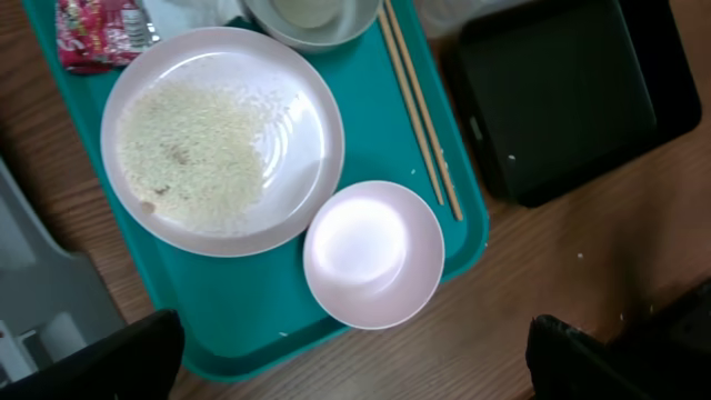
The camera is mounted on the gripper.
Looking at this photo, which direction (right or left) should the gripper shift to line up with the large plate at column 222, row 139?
left
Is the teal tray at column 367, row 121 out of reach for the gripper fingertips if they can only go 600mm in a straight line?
No.
